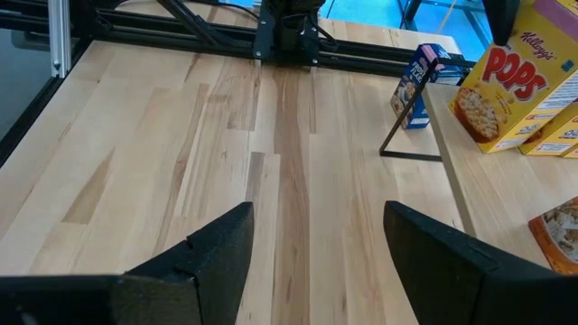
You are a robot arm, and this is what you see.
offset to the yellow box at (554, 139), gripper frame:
24.2 cm right, then 2.3 cm down, then 17.7 cm forward
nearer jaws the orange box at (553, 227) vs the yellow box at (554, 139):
orange box
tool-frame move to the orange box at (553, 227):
19.8 cm right, then 7.6 cm down, then 10.5 cm forward
